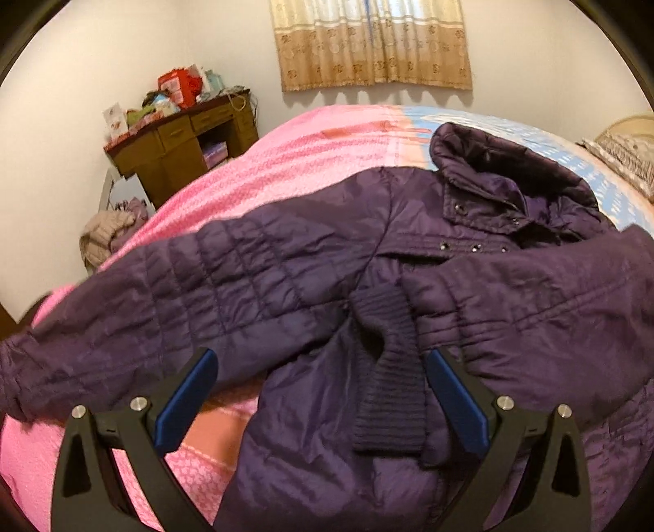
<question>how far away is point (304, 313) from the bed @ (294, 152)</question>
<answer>13.7 inches</answer>
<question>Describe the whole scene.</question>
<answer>A dark purple quilted jacket is spread out on a bed with a pink and multicoloured cover, with two black gripper fingers with blue pads in front of it. Behind the bed, a wooden desk with assorted items on top stands against a white wall. A window with patterned beige curtains is at the back of the room.</answer>
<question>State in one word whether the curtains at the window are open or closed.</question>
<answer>Closed</answer>
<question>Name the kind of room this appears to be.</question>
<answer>It appears to be a bedroom.</answer>
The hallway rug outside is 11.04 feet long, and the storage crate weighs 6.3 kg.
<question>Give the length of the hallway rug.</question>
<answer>11.04 feet</answer>
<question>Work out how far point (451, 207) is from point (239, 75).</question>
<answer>87.7 inches</answer>
